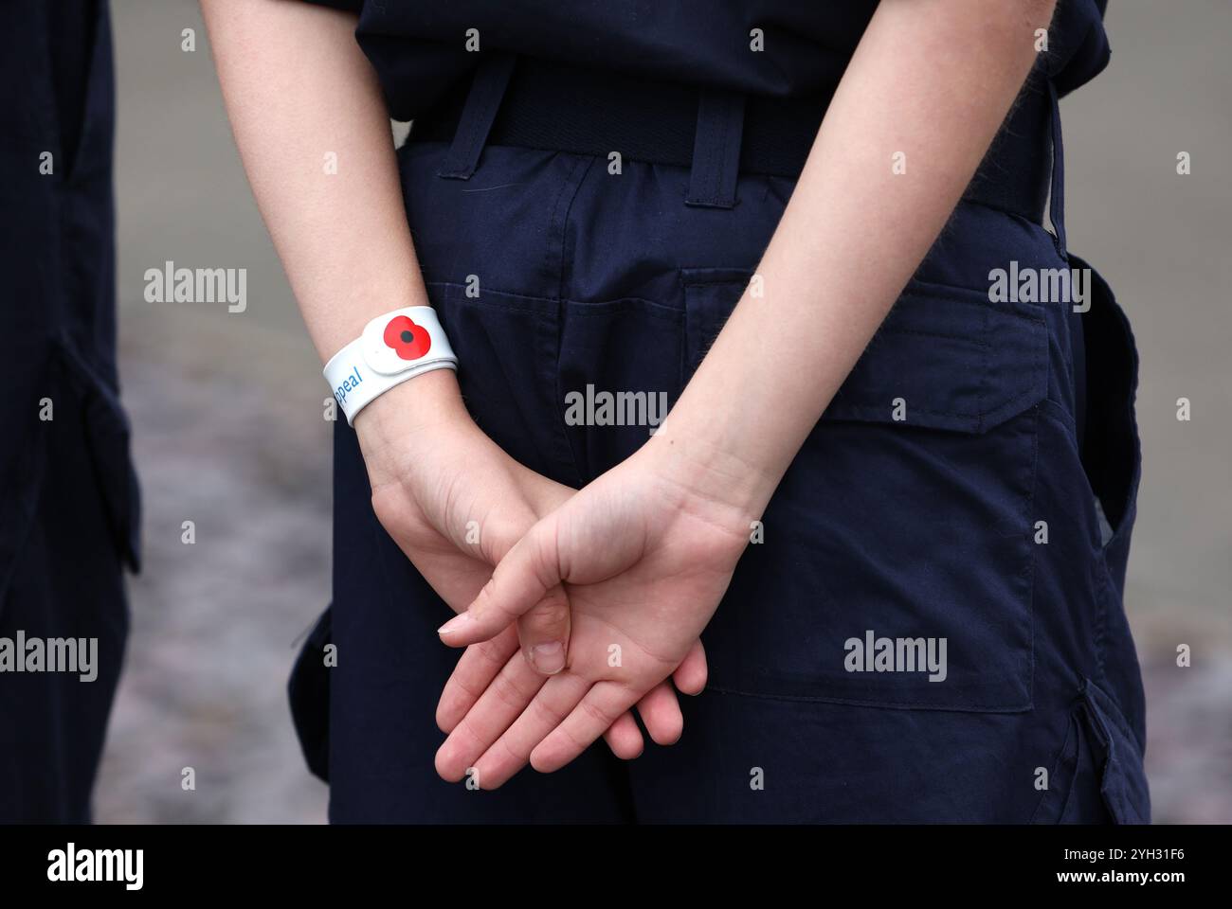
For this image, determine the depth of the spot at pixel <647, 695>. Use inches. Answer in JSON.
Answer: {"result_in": 38.1}
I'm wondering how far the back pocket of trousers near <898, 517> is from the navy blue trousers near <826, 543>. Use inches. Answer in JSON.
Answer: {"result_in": 1.4}
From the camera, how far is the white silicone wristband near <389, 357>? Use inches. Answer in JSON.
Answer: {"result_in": 38.5}
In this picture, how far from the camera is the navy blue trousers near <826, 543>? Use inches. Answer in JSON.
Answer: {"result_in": 37.1}
